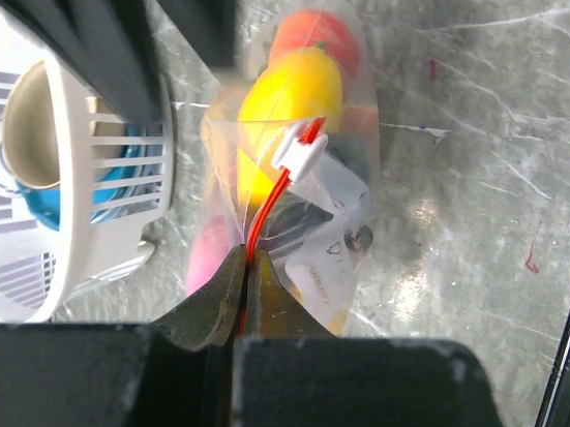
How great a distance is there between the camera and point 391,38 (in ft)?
1.117

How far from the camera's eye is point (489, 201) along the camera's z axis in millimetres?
323

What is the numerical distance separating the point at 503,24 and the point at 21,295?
60.7 centimetres

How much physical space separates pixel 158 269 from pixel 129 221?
0.117 m

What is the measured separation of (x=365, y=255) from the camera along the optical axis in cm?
38.4

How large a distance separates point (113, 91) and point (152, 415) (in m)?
0.112

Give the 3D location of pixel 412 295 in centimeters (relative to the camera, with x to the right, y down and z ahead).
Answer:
(11.4, 7.3, 36.8)

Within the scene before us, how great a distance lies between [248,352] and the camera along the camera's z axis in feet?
0.108

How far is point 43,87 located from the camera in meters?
0.446

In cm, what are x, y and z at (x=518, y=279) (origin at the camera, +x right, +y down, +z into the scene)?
(18.3, 5.2, 32.2)

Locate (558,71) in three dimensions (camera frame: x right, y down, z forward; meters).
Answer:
(0.191, -0.099, 0.288)

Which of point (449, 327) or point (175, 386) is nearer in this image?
point (175, 386)

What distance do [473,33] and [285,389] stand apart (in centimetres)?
34.7

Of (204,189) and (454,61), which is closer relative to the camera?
(454,61)

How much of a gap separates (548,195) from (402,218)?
0.109 meters

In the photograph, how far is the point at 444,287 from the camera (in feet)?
1.155

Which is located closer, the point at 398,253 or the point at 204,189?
the point at 398,253

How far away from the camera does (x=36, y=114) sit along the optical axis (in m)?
0.456

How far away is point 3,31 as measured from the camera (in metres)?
0.482

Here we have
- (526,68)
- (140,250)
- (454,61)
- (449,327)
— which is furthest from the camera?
(140,250)

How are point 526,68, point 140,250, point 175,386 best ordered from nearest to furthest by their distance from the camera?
point 175,386 → point 526,68 → point 140,250

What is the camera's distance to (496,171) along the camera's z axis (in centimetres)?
31.8

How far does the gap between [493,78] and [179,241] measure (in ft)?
1.256
